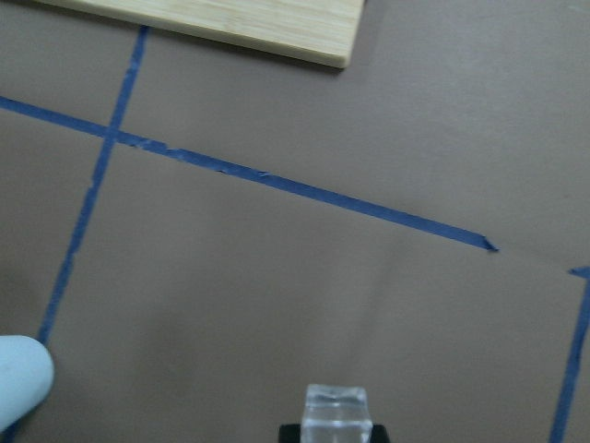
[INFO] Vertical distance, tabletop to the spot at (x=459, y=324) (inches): 0.0
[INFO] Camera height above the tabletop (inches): 13.2
